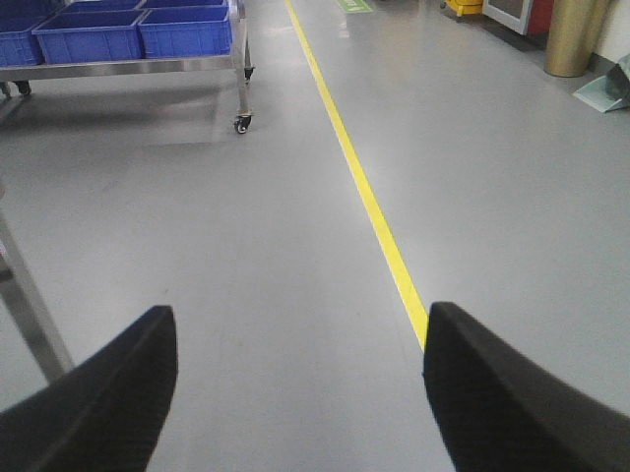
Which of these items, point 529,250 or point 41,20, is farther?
point 41,20

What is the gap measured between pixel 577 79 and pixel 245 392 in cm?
280.2

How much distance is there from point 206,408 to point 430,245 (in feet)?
3.029

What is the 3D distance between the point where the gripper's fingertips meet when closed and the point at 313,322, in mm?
1346

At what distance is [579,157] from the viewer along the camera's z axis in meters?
2.179

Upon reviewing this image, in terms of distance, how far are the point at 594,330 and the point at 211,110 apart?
2134mm

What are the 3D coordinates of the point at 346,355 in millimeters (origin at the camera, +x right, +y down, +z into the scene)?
(116, 385, 1331)

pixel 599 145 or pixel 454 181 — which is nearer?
pixel 454 181

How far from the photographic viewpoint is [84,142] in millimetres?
2481

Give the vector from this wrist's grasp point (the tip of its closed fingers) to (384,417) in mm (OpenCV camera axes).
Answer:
(194, 458, 1057)

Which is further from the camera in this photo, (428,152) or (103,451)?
(428,152)

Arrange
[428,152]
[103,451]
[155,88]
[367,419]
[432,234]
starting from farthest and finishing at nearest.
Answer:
[155,88], [428,152], [432,234], [367,419], [103,451]

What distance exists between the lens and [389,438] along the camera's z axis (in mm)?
1133

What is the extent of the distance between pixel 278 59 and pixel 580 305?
2630 mm

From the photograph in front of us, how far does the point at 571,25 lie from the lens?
9.321 ft

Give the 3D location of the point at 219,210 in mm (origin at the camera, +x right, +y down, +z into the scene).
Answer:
(-335, -16, 1930)

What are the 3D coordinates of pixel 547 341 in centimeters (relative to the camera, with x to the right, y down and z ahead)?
(66.9, 34.8, 134.5)

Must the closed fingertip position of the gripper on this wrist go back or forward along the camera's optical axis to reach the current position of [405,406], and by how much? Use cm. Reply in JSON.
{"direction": "forward", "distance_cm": 107.7}

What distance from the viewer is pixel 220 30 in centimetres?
228.3

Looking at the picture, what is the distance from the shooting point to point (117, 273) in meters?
1.644

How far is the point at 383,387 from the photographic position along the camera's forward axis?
1.243 metres

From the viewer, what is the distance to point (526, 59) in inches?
129.13

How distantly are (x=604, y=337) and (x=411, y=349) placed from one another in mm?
534

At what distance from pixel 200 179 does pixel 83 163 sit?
0.609 meters

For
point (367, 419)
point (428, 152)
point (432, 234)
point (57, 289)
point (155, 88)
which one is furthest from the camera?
point (155, 88)

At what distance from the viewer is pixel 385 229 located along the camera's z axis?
1792 millimetres

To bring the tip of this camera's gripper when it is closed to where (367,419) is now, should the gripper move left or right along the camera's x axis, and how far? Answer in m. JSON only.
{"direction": "right", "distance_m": 0.154}
